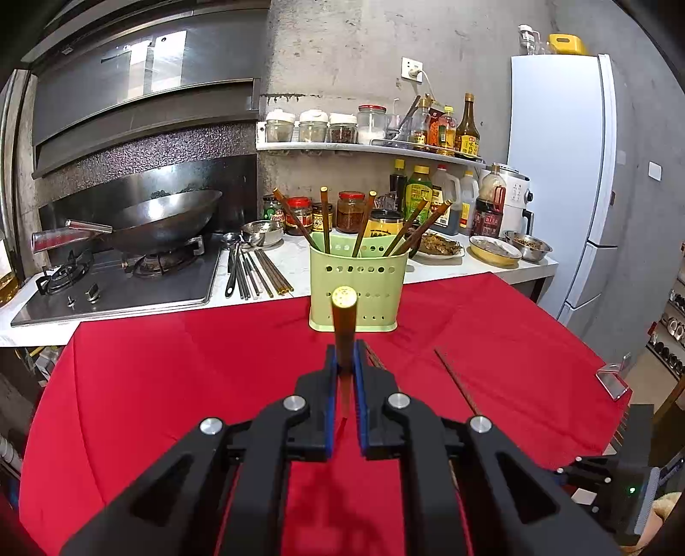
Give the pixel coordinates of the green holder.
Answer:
[358, 288]

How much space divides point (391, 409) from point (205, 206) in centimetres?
56.9

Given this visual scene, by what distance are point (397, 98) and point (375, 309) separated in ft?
2.574

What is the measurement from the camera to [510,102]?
81.6 centimetres

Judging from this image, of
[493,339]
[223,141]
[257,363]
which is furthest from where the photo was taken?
[223,141]

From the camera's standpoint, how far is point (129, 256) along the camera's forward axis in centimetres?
49.6

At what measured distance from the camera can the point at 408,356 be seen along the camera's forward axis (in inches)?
14.32

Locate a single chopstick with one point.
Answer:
(343, 325)

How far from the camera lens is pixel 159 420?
229 millimetres

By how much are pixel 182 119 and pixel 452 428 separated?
2.785 feet

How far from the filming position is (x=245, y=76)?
53.1cm

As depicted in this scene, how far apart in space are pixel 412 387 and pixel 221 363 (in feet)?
0.843

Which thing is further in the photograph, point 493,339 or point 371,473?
point 493,339

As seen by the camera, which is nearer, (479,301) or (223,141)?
(479,301)

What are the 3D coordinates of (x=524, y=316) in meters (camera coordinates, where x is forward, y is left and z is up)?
(0.456, -0.383, -0.060)

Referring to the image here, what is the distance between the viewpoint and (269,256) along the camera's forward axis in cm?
65.9

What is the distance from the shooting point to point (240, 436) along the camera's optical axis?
0.222 ft

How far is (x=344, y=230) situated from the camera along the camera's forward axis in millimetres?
849

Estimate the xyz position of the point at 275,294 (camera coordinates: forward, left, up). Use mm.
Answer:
(498, 127, -12)
